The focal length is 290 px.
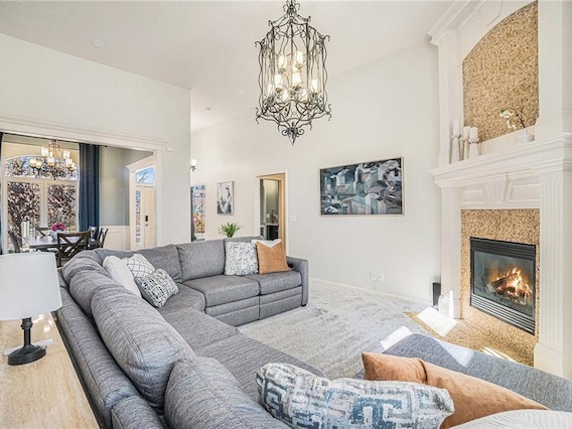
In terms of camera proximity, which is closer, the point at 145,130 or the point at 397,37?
the point at 397,37

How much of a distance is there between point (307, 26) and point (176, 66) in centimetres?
253

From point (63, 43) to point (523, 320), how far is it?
6.03 m

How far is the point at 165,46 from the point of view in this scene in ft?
12.5

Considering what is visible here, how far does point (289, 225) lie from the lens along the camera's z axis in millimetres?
5746

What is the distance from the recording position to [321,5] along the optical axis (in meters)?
3.11

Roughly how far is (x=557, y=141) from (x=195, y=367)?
2.78 m

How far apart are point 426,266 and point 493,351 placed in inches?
54.6

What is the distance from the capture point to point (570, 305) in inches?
88.1

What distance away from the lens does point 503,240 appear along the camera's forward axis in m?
2.94

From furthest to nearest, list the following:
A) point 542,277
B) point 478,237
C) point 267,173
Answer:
point 267,173
point 478,237
point 542,277

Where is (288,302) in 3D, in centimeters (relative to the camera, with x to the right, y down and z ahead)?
(2, 108, 358)

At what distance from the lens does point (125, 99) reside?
14.8 feet

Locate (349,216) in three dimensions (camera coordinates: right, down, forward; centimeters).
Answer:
(103, 2, 478)

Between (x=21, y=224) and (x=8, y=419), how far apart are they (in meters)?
8.17

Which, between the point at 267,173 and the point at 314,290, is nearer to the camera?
the point at 314,290

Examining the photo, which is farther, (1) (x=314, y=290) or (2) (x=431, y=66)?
(1) (x=314, y=290)

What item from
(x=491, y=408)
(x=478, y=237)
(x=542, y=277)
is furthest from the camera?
(x=478, y=237)

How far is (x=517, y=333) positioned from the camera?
2764 mm

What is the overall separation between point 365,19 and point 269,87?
1.37m

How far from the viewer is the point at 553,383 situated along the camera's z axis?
4.44 feet

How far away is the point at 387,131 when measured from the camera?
435cm

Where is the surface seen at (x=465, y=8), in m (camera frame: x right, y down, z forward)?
(1.91, -2.20, 3.19)
